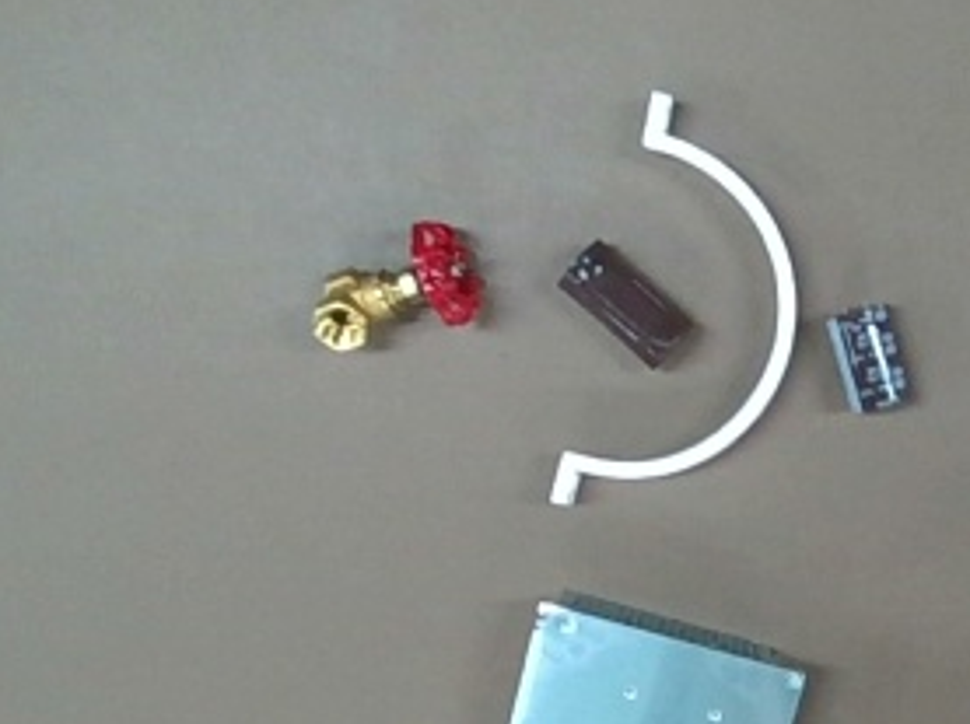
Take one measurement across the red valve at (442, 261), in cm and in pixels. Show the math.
Physical span ~ 5.1 cm
Opposite edges: (421, 220), (472, 320)
Span in pixels = sqrt((472 - 421)**2 + (320 - 220)**2) = 112 px
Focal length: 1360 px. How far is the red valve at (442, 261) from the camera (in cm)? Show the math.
Depth = focal length * physical span / span in pixels = 1360 * 5.1 / 112 = 61.9 cm
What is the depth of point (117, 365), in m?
0.678
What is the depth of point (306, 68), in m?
0.651
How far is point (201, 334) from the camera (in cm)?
67.3
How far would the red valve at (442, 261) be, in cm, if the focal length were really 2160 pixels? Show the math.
Depth = focal length * physical span / span in pixels = 2160 * 5.1 / 112 = 98.4 cm
